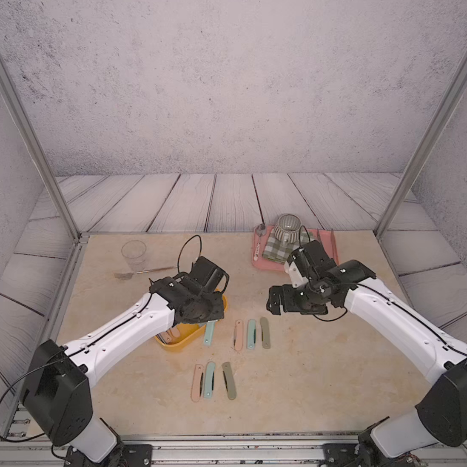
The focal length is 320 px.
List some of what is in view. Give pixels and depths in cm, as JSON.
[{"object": "teal folding fruit knife", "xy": [210, 367], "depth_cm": 89.0}, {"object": "pink folding fruit knife", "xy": [238, 338], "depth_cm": 95.1}, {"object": "striped ceramic cup", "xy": [288, 227], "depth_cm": 122.1}, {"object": "wooden handled spoon", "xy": [126, 276], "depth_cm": 109.9}, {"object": "pink handled spoon", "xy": [260, 229], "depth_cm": 123.1}, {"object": "clear plastic cup", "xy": [135, 251], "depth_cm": 112.5}]
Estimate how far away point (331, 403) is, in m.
0.84
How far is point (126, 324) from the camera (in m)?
0.51
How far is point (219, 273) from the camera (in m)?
0.66
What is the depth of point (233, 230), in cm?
126.8
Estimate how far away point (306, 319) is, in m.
0.98
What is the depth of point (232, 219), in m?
1.23
